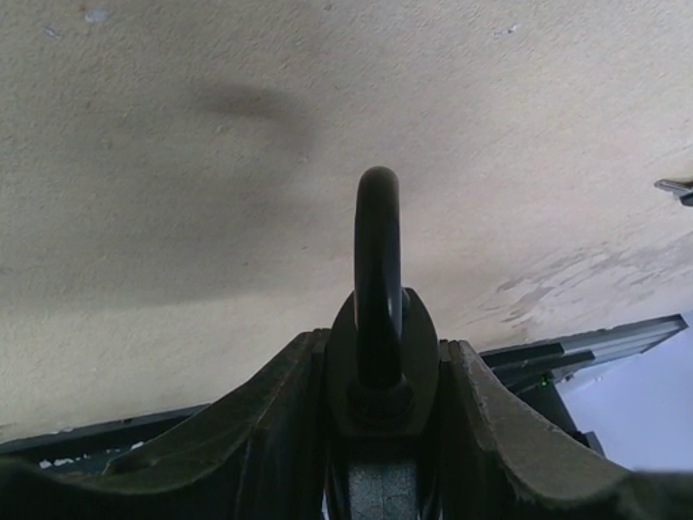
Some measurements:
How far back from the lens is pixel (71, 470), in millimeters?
281 millimeters

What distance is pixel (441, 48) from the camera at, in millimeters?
137 millimeters

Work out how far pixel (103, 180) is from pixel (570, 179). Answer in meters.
0.168 meters

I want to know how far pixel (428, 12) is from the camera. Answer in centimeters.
12.6 centimeters

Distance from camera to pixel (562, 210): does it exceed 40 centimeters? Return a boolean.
false

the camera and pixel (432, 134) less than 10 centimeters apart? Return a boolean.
false

